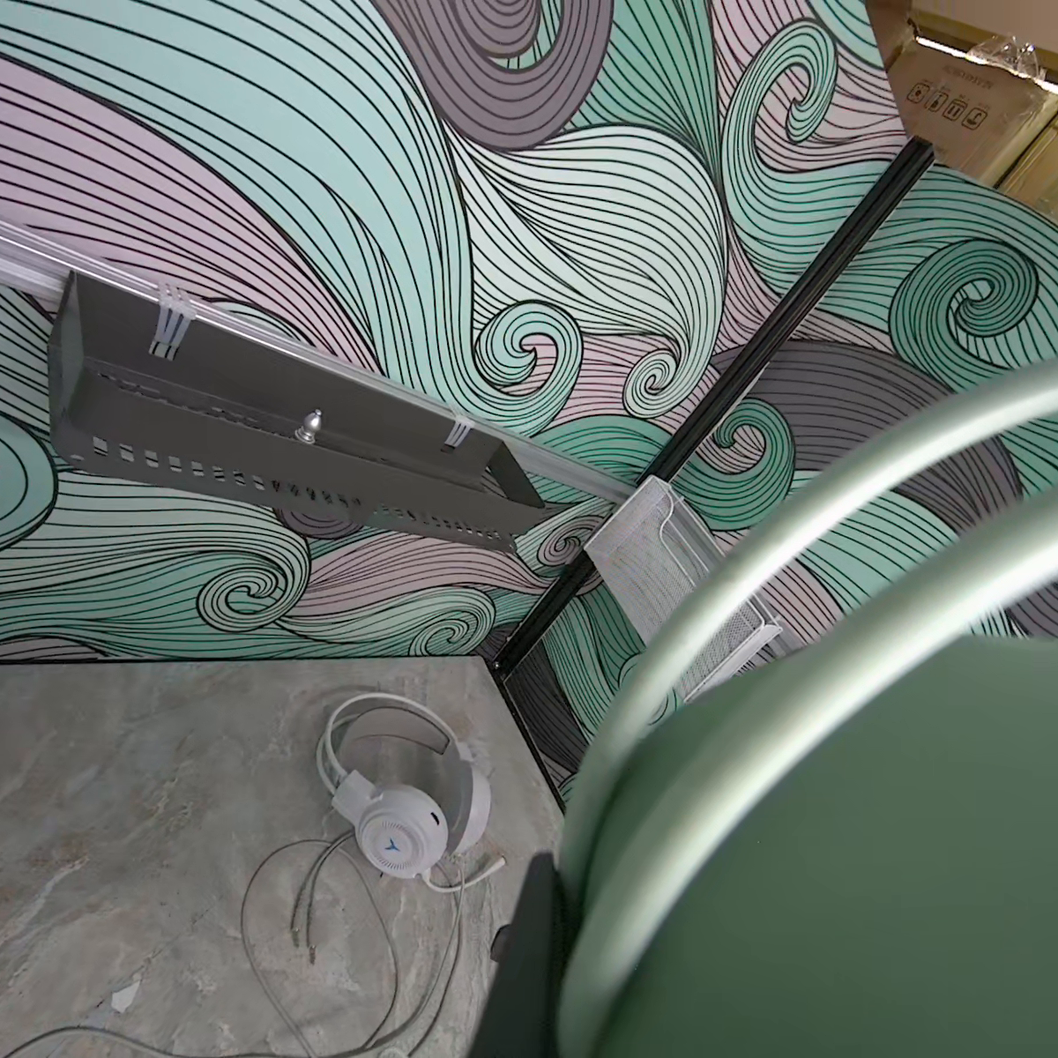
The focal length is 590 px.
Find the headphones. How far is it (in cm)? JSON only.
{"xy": [413, 824], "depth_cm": 62.4}
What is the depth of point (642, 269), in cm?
68.5
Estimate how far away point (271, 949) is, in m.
0.545
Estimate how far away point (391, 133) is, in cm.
46.9
